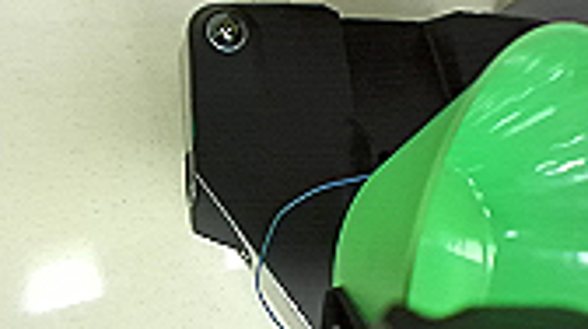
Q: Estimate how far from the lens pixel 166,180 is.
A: 0.68 m.
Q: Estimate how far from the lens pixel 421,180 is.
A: 0.12 m.
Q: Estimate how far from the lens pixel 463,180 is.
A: 0.19 m.
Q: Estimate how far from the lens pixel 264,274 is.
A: 0.39 m.
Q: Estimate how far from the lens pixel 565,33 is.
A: 0.14 m.
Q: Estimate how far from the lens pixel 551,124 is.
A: 0.17 m.
